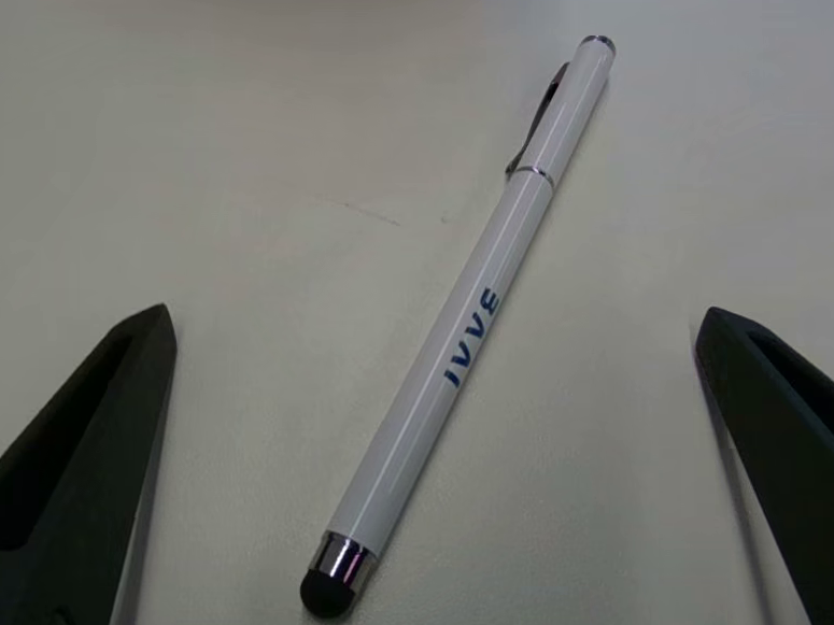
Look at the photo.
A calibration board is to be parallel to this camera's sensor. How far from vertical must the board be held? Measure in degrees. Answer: 57 deg
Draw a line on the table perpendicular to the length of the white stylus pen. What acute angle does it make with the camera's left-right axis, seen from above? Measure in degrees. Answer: 20 deg
